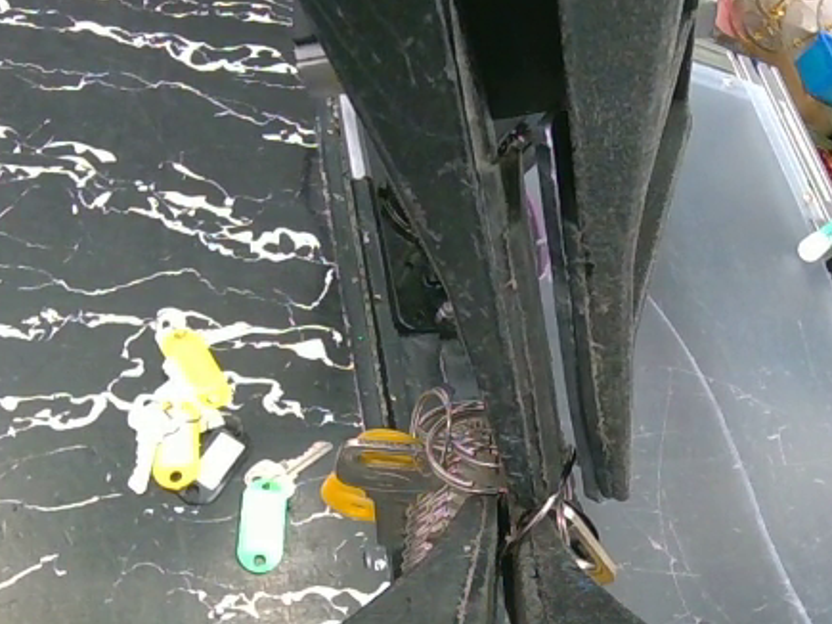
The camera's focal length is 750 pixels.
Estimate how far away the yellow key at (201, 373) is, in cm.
42.3
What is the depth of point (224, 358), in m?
0.417
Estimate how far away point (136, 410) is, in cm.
38.1
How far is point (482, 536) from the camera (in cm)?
11.9
